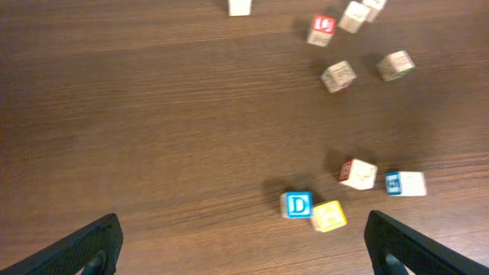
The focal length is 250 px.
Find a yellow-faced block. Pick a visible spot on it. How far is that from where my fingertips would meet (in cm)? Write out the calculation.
Where the fingertips would meet: pixel (242, 225), depth ≈ 9.5 cm
Yellow-faced block: pixel (328, 218), depth ≈ 29.7 cm
Forward = object depth − fingertip depth = 29.7 − 9.5 = 20.2 cm
Right of the fingertips ≈ 10.2 cm
Down from the fingertips ≈ 6.3 cm
Distance = √(forward² + right² + down²) = √(20.2² + 10.2² + 6.3²) = 23.5 cm
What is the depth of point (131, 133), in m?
0.343
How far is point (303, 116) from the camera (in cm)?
36.4
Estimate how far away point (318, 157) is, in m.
0.347
